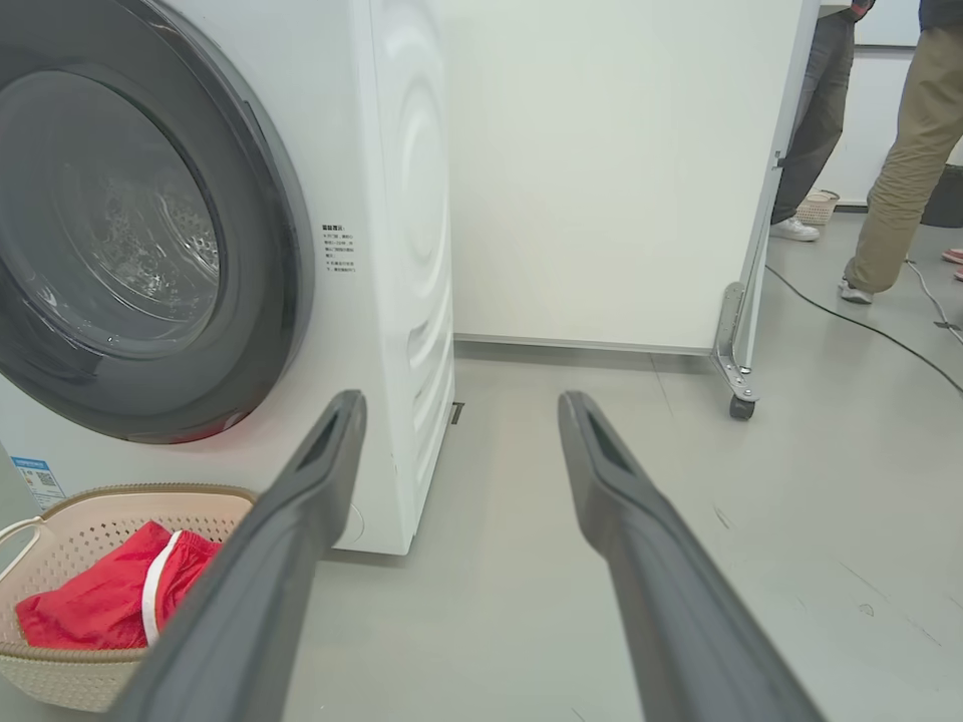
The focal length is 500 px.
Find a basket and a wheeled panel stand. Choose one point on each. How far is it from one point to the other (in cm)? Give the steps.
Basket: pixel (69, 678), depth: about 43.8 cm
Wheeled panel stand: pixel (734, 297), depth: about 94.7 cm
Difference across the image: about 101.2 cm
Depth difference = 94.7 - 43.8 = 50.9 cm
Distance = sqrt(difference across the image^2 + depth difference^2) = sqrt(101.2^2 + 50.9^2) = 113.3 cm
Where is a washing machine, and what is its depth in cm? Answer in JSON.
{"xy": [164, 161], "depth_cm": 43.9}
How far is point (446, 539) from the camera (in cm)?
69.5
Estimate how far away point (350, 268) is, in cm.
45.1
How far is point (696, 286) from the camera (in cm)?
95.6
